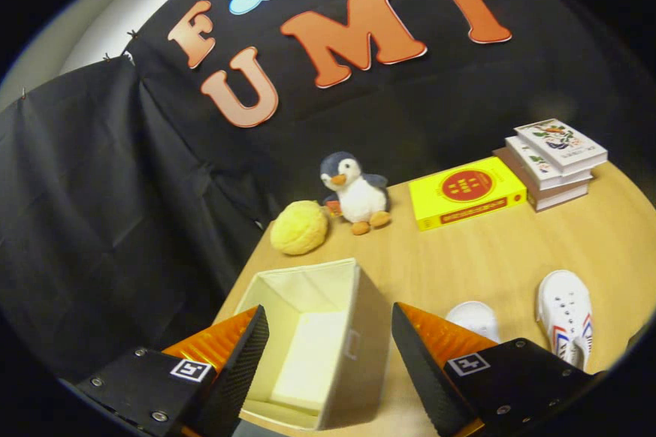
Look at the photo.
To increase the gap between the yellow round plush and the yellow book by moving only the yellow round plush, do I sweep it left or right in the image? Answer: left
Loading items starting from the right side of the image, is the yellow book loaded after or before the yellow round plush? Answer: before
